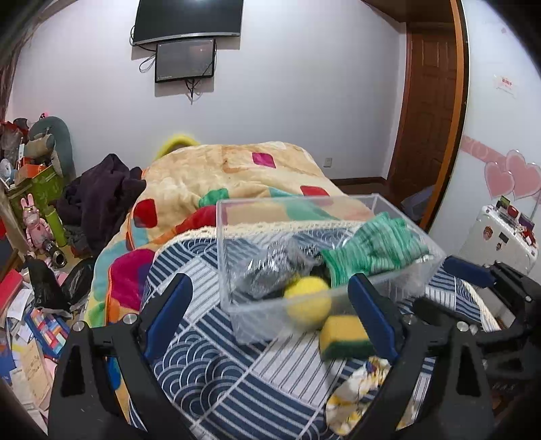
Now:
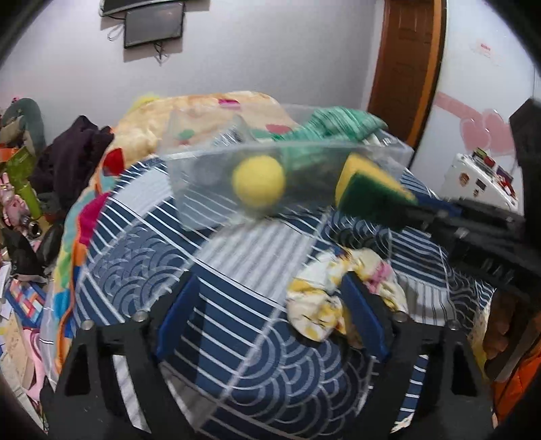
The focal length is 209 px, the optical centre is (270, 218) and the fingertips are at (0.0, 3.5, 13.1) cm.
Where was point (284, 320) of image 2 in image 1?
[322, 418]
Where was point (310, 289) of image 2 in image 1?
[344, 403]
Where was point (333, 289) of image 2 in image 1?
[361, 398]
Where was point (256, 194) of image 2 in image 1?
[307, 321]
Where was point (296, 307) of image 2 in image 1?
[332, 415]
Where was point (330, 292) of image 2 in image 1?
[358, 401]
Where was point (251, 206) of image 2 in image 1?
[300, 325]
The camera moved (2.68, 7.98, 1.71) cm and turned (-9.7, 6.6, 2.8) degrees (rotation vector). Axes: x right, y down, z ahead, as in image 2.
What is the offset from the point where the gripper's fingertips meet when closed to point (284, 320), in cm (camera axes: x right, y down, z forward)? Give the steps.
In image 1: (322, 418)
Lens distortion: too large to triangulate
Estimated depth ≈ 12.2 cm
Right of the camera ≈ 0.9 cm
Down from the camera ≈ 6.5 cm
Offset = (right, down, depth) - fingertips = (0.9, 6.5, 12.2) - (0.0, 3.5, 13.1) = (0.9, 3.0, -0.9) cm
Is that point where the fingertips would close? no
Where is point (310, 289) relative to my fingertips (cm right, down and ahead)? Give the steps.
In image 1: (344, 403)
Lens distortion: too large to triangulate
Estimated depth ≈ 11.9 cm
Right of the camera ≈ 2.4 cm
Down from the camera ≈ 4.2 cm
Offset = (right, down, depth) - fingertips = (2.4, 4.2, 11.9) - (0.0, 3.5, 13.1) = (2.4, 0.7, -1.2) cm
Is that point where the fingertips would close? maybe
